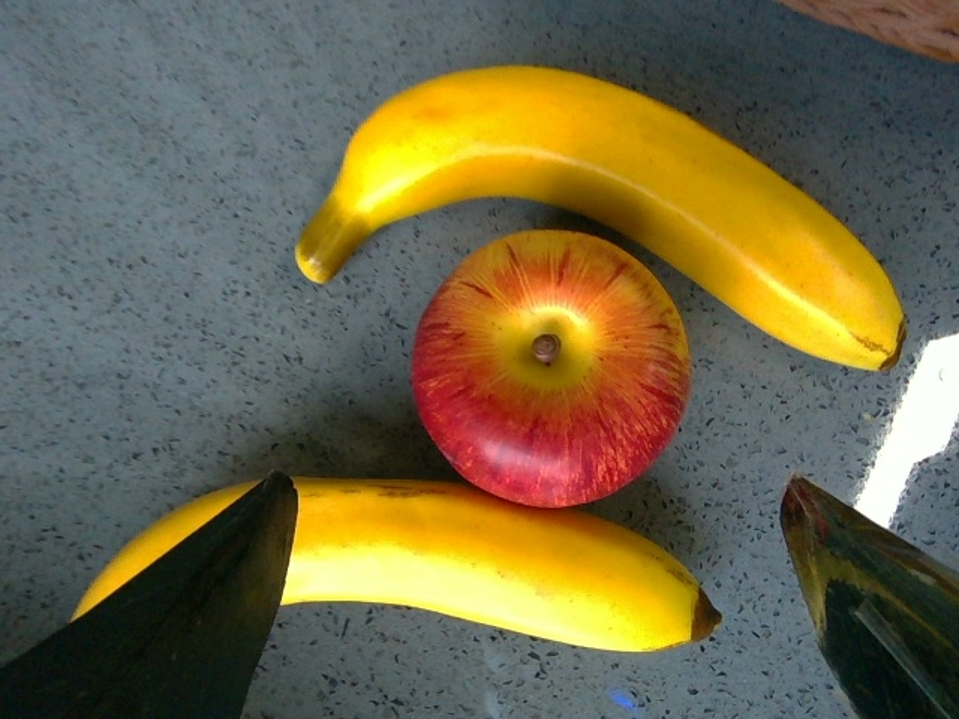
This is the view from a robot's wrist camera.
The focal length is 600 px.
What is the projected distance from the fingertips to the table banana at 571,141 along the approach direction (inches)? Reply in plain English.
4.7 inches along the approach axis.
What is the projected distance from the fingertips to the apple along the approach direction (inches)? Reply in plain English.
1.9 inches along the approach axis.
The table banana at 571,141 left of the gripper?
nope
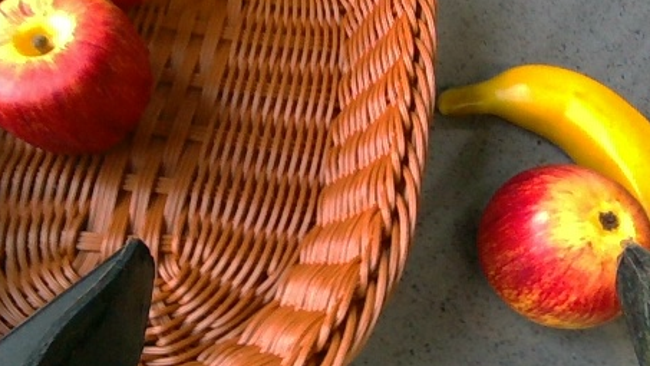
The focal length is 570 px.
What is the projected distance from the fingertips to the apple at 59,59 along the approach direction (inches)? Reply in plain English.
5.3 inches along the approach axis.
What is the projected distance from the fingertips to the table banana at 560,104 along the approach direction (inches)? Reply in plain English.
7.6 inches along the approach axis.
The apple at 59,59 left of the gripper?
yep
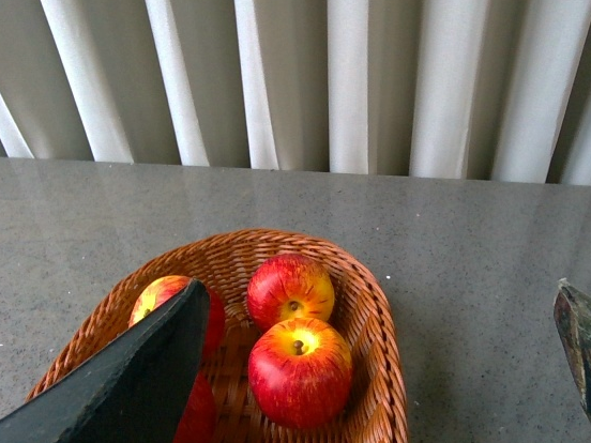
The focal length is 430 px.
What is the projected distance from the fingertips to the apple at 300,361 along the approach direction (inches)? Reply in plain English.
4.3 inches along the approach axis.
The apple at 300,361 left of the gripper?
yep
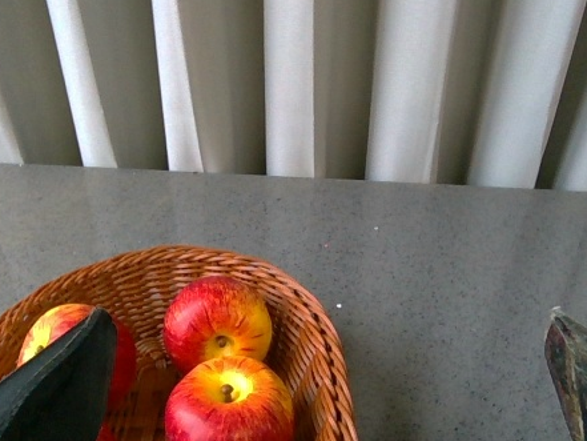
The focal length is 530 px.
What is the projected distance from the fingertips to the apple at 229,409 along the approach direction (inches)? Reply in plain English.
4.3 inches along the approach axis.
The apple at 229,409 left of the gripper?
yep
